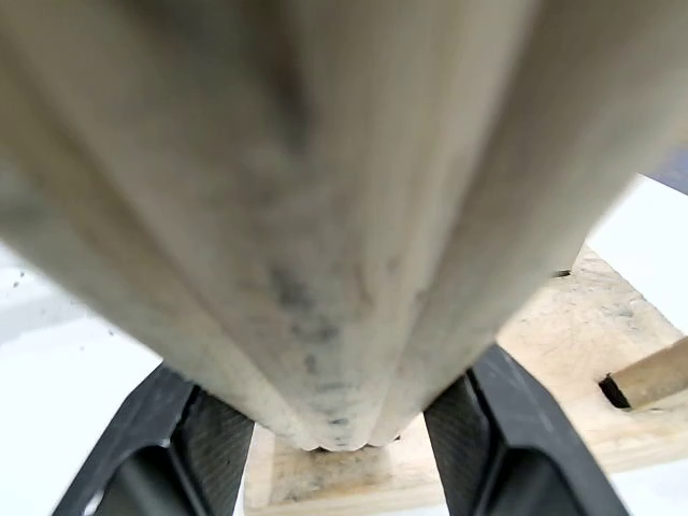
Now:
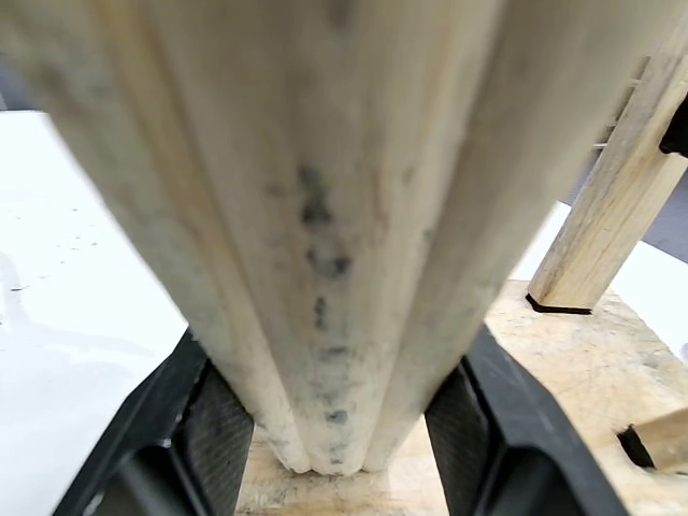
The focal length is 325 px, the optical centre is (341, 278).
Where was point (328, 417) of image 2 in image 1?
moved
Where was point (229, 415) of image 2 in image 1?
on the gripper
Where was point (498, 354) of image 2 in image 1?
on the gripper
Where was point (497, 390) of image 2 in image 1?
on the gripper
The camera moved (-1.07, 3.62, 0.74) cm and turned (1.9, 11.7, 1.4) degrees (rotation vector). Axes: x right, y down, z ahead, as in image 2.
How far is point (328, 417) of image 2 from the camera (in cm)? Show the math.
In image 1: it moved, so can't triangulate
Depth by eye ~ 6.8 cm
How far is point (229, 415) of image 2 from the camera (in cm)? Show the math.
In image 1: it moves with the camera, so can't triangulate
Depth by eye ~ 6.7 cm
